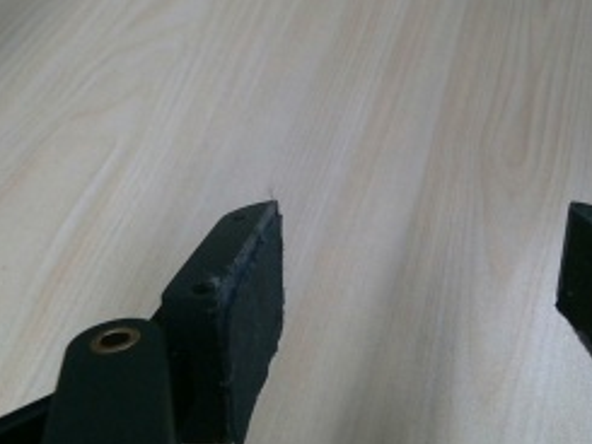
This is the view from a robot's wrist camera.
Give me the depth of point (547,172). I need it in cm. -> Point (547,172) sits about 20.0 centimeters away.
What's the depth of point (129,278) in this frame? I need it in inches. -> Roughly 7.6 inches from the viewpoint.
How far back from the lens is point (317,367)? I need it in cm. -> That's 17.2 centimeters.
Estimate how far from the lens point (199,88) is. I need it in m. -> Around 0.235 meters.
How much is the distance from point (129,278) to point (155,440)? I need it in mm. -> They're about 144 millimeters apart.
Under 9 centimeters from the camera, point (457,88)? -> no
